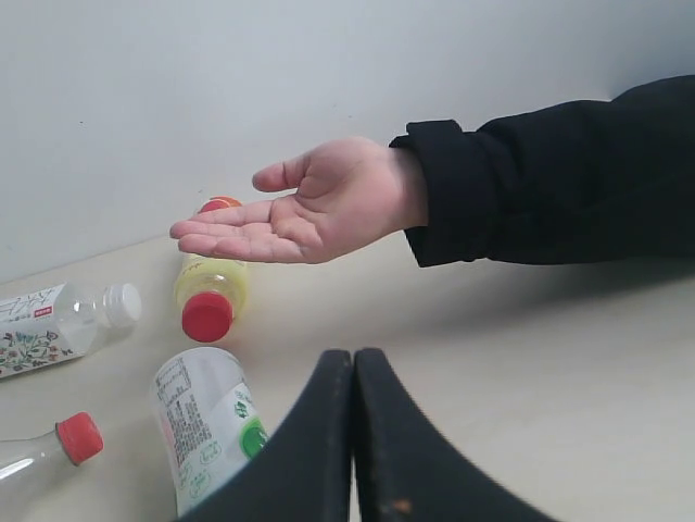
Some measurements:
How far back from the lens is the spot at x=316, y=429?
a. 6.1 inches
b. 3.3 inches
=> b.
Does the spot at x=590, y=158 appear deeper in the image than the spot at x=175, y=70?
a. No
b. Yes
=> a.
Guess how far the spot at x=554, y=415 is from the lens.
a. 62.4 inches
b. 5.9 inches
c. 28.3 inches
d. 12.9 inches
=> d.
I'm trying to figure out if the spot at x=303, y=163 or the spot at x=551, y=480 is closer to the camera. Which?
a. the spot at x=551, y=480
b. the spot at x=303, y=163
=> a.
